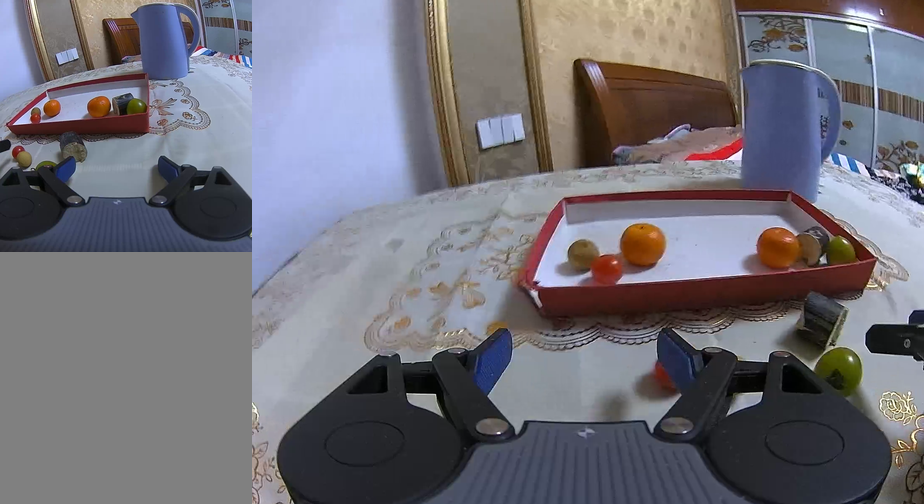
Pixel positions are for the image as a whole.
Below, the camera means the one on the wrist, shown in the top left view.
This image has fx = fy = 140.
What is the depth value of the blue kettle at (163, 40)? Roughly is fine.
Approximately 33 centimeters.

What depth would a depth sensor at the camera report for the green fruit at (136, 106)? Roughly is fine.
Approximately 22 centimeters.

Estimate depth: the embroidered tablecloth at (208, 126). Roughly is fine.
Approximately 20 centimeters.

